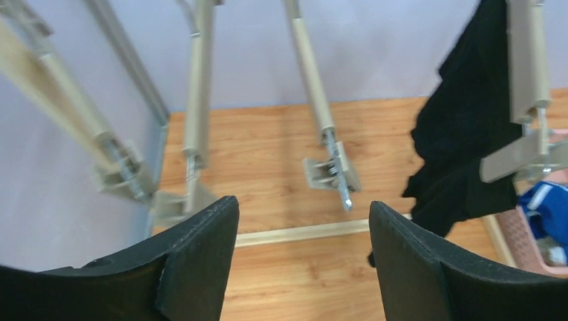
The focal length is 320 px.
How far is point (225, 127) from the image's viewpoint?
0.797 metres

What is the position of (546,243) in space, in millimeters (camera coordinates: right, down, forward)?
(483, 153, 558)

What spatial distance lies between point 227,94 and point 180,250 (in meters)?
0.729

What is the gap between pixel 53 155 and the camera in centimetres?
45.3

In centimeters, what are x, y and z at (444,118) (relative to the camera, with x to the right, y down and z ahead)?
(19.0, -4.9, 36.9)

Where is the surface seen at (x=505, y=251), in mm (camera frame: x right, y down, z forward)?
(425, 176, 587)

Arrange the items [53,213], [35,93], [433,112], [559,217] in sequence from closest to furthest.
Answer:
1. [35,93]
2. [433,112]
3. [53,213]
4. [559,217]

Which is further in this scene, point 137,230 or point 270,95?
point 270,95

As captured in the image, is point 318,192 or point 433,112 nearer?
point 433,112

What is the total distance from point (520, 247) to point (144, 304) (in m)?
0.693

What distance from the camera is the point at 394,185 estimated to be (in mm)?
694

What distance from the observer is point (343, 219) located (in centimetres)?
66.0

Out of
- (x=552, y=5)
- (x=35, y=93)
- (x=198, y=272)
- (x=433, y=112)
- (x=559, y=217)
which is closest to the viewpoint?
(x=198, y=272)

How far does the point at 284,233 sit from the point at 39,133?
0.427 metres

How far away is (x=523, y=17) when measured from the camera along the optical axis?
23.9 centimetres

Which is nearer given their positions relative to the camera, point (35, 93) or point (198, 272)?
point (198, 272)

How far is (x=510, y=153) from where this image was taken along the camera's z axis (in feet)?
0.790

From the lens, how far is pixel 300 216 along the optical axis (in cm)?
66.8

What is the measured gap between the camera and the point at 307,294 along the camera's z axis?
587mm

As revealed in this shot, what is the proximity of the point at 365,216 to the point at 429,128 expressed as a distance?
31.1cm

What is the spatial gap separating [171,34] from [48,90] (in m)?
0.429

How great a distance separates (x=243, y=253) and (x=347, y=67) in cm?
46.3

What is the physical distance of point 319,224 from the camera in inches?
25.89
